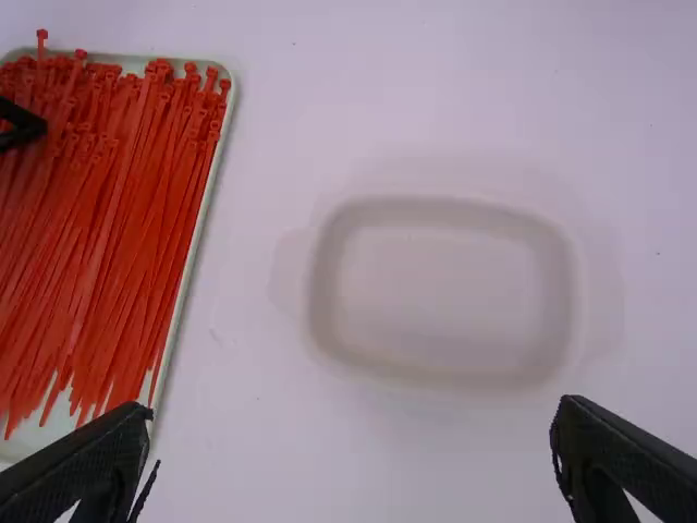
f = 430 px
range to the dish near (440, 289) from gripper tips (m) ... 0.247
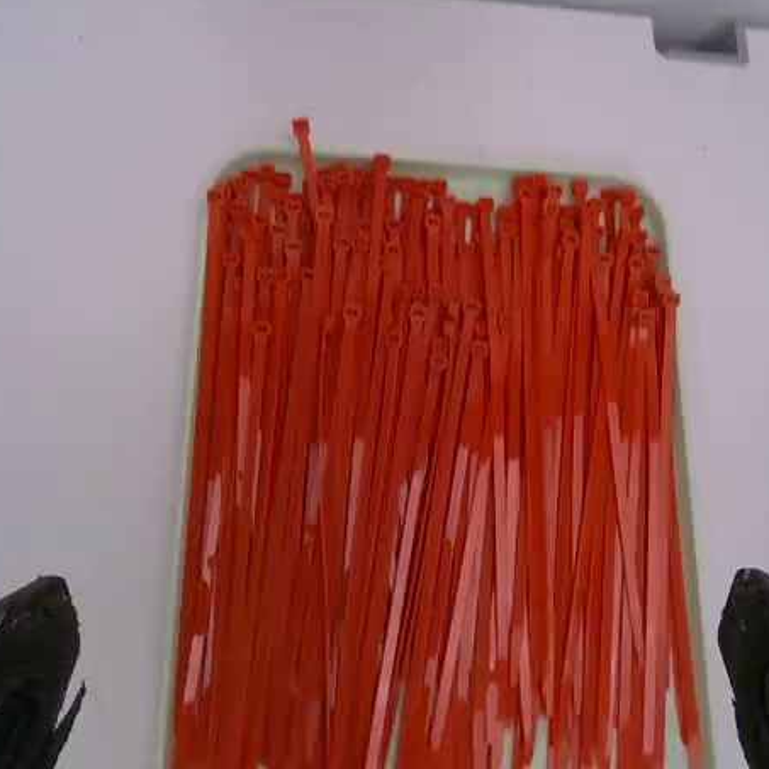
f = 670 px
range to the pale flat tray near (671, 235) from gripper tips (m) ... 0.368
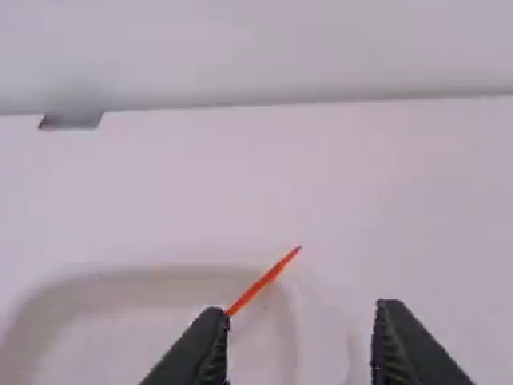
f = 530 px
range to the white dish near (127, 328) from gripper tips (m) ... 0.305
